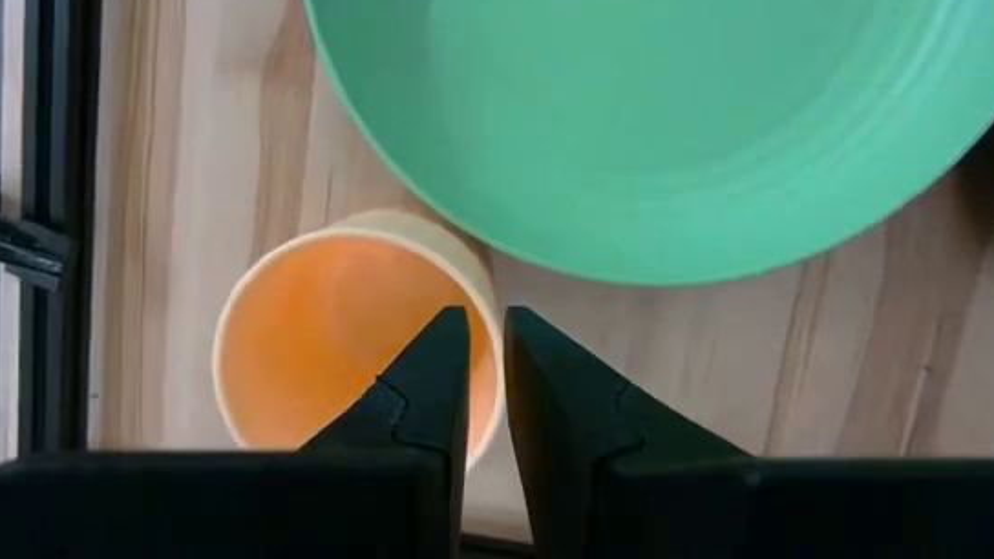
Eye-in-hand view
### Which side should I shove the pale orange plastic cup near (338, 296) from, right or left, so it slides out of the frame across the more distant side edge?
Left.

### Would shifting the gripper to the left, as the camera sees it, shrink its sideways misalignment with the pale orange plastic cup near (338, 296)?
Yes.

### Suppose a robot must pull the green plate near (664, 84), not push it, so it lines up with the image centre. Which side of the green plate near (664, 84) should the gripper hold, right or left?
Left.

